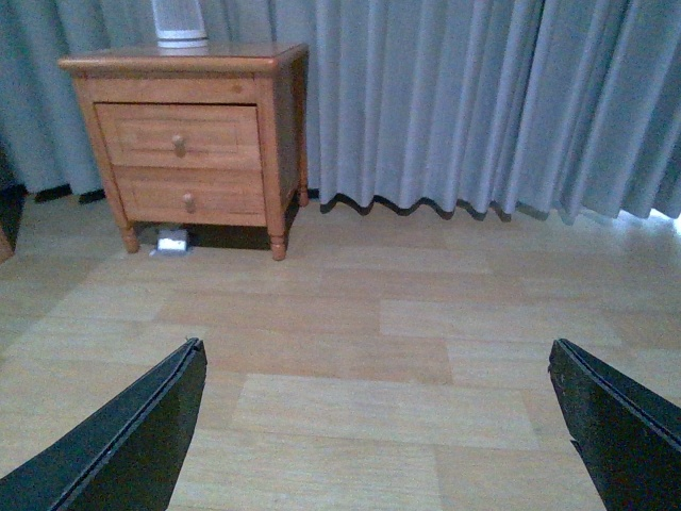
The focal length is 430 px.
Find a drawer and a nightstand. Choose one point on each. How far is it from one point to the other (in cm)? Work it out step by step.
Drawer: at (145, 135), depth ≈ 94.2 cm
Nightstand: at (197, 128), depth ≈ 92.4 cm
Difference in the image plane ≈ 12.4 cm
Depth difference = 94.2 - 92.4 = 1.8 cm
Distance = √(difference in the image plane² + depth difference²) = √(12.4² + 1.8²) = 12.5 cm
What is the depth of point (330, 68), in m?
1.034
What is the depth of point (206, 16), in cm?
99.2
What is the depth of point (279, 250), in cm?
109.9
